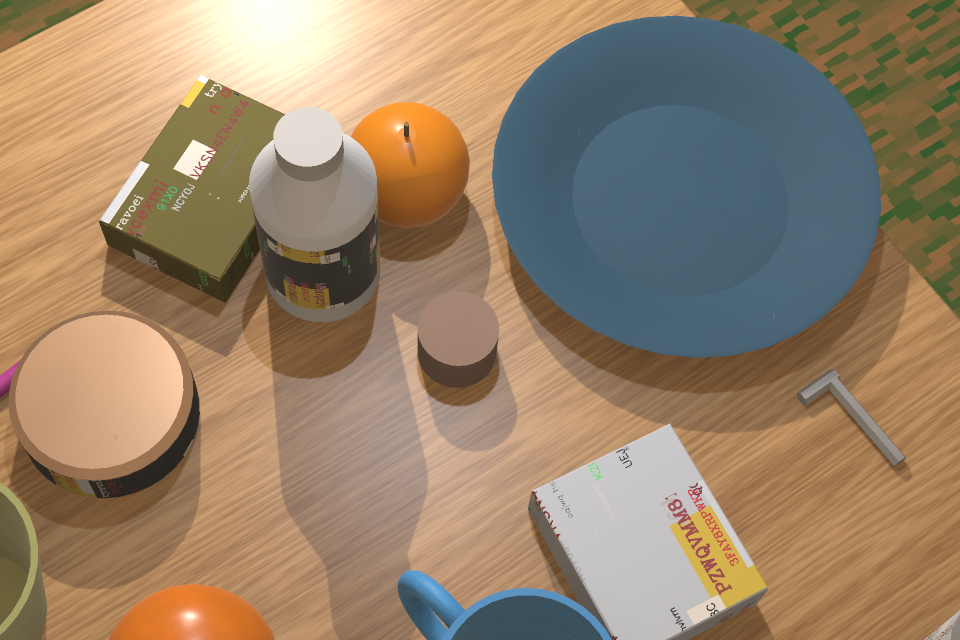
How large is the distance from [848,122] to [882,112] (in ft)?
2.72

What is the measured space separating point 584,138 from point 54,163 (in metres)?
0.28

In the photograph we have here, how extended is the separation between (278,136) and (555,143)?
0.630 feet

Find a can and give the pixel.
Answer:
[105,404]

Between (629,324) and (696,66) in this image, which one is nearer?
(629,324)

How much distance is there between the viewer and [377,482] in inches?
30.73

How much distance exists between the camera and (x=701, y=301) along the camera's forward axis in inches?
32.31

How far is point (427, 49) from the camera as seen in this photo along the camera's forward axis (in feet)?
2.90

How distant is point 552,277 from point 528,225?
3.2 cm

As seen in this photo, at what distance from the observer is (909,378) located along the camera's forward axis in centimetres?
81.4

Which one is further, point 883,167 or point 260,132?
point 883,167

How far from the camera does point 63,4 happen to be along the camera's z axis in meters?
1.66

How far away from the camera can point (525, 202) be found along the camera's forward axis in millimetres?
828

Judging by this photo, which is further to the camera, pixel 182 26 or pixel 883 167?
pixel 883 167

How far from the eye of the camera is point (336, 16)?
2.920 feet

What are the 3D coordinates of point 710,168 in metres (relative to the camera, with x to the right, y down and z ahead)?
(0.121, -0.079, 0.855)

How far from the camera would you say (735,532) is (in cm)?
74.8

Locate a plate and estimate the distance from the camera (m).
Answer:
(686, 186), 0.850 m

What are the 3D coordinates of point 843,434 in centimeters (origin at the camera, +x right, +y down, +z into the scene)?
(17.8, 5.6, 80.0)
